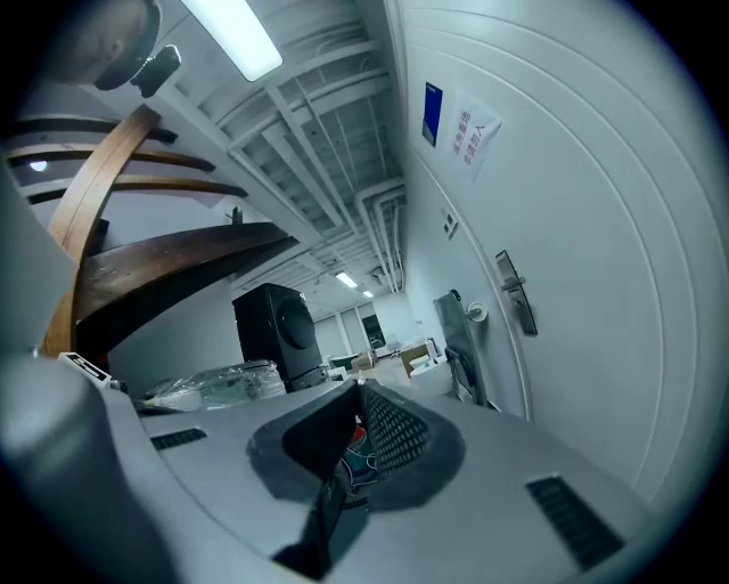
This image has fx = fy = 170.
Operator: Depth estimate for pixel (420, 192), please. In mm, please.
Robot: 1185 mm
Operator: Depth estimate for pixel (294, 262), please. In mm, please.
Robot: 2624 mm
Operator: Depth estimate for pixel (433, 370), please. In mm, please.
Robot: 2318 mm
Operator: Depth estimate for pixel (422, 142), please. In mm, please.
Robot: 721 mm
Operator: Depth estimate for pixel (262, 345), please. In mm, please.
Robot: 1258 mm
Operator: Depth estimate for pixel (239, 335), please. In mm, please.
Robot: 1332 mm
